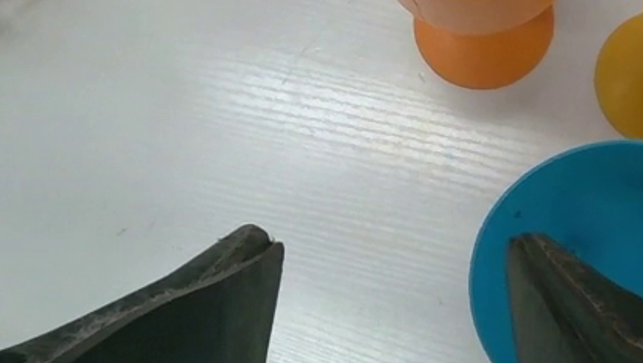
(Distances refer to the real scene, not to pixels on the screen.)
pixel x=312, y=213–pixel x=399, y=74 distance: 90 mm.
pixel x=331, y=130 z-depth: 369 mm.
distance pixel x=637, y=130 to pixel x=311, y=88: 176 mm.
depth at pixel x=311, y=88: 373 mm.
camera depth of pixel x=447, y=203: 352 mm.
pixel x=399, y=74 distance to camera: 361 mm.
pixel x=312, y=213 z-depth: 369 mm.
